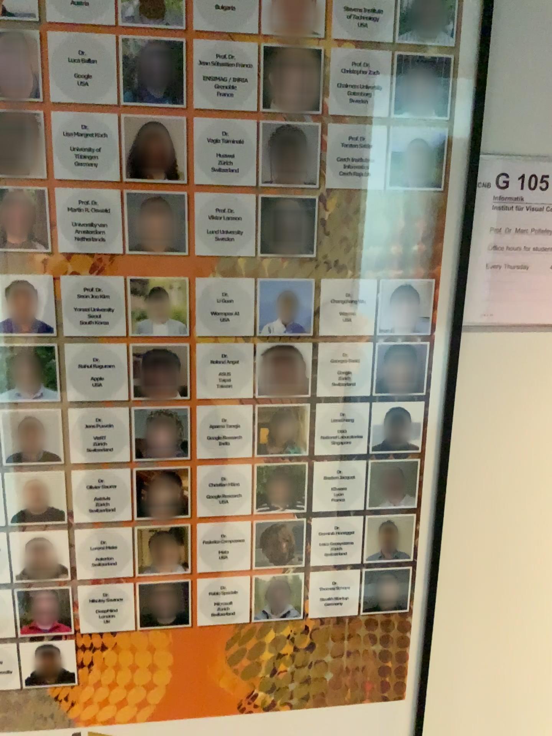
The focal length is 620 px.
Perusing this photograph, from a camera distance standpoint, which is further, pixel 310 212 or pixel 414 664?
pixel 414 664

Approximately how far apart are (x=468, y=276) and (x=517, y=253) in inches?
2.9

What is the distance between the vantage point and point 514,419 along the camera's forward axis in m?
0.86

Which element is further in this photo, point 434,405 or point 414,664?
point 414,664

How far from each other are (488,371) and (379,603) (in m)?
0.36

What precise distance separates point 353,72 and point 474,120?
167mm

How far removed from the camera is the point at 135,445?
0.77 m

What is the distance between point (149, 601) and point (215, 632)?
0.34ft

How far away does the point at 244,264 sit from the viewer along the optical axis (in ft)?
2.41

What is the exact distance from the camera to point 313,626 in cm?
86

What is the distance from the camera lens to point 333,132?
711mm

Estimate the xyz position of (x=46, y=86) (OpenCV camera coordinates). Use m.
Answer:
(-0.25, -0.30, 0.67)

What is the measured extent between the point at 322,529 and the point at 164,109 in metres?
0.56

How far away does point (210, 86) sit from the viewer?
0.68 meters

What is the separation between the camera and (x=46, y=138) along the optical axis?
0.67 meters

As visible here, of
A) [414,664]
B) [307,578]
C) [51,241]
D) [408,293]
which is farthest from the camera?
[414,664]

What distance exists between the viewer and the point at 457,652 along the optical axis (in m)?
0.94

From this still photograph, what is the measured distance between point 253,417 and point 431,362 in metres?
0.24

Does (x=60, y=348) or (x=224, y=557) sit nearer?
(x=60, y=348)

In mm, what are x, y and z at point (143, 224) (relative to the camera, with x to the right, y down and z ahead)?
(-151, -156, 708)

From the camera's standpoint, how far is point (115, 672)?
0.84m

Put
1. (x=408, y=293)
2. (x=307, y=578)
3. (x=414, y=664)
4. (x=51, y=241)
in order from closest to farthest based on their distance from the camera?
(x=51, y=241)
(x=408, y=293)
(x=307, y=578)
(x=414, y=664)

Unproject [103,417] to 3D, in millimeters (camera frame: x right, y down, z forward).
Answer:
(-210, 70, 755)
